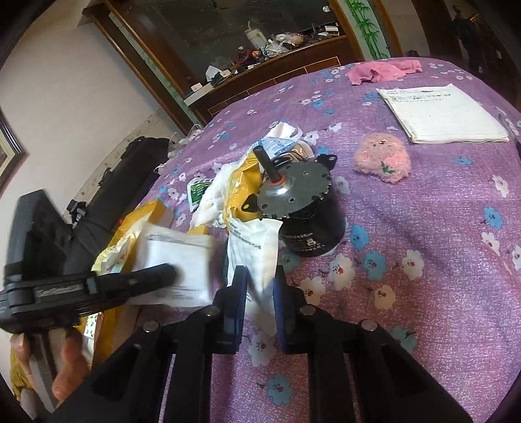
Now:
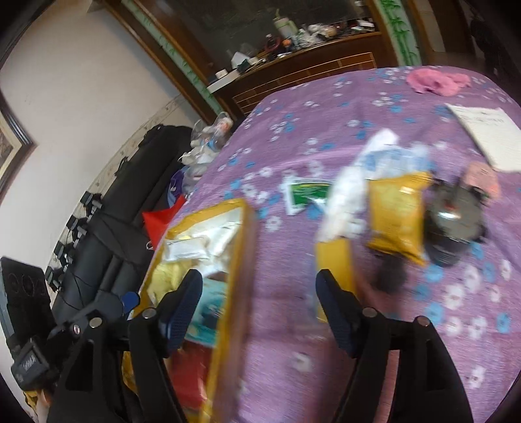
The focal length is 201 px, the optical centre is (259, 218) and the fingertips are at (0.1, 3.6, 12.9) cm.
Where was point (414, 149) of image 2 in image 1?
[304, 137]
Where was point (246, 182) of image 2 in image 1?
[170, 187]
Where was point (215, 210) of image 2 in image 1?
[142, 211]
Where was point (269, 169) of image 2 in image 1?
[184, 173]
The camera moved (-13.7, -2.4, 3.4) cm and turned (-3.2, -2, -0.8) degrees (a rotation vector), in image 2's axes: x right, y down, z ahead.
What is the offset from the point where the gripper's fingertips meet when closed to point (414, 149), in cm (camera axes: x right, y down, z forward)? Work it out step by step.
Same point in image 1: (304, 137)
Lens distortion: too large to triangulate
Depth by eye ~ 19.5 cm
Right of the camera ~ 20.7 cm
Down from the camera ~ -9.3 cm
Offset = (right, down, depth) - fingertips = (20.7, -9.3, 19.5) - (0.1, 3.6, 12.9) = (20.6, -12.9, 6.6) cm
Between the fingers? no
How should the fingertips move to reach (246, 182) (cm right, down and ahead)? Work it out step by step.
Same point in image 1: (170, 187)
Lens distortion: too large to triangulate
Depth by eye ~ 32.4 cm
Right of the camera = (x - centre x) * depth / focal length = (246 - 259) * 32.4 / 201 = -2.1 cm
Down from the camera = (y - centre y) * depth / focal length = (182 - 218) * 32.4 / 201 = -5.8 cm
Offset = (right, down, depth) - fingertips = (-2.1, -5.8, 32.4) - (0.1, 3.6, 12.9) = (-2.2, -9.4, 19.5) cm
Between the fingers? no
